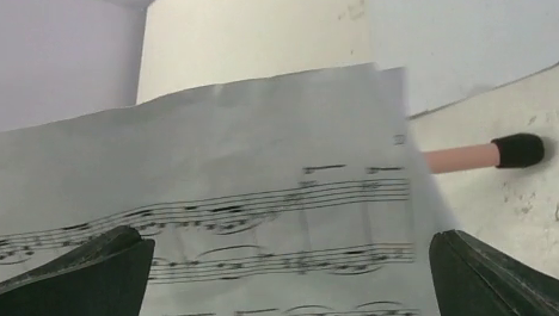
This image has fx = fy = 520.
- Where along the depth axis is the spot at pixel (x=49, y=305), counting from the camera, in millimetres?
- About 92 mm
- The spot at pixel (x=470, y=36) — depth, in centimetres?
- About 34.1 cm
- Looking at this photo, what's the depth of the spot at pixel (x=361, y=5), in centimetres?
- About 44.8 cm
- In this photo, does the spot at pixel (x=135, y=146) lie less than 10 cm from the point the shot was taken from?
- No
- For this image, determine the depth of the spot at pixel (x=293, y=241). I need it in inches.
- About 5.8 in
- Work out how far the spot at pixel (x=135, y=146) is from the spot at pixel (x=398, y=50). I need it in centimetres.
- About 29.1 cm
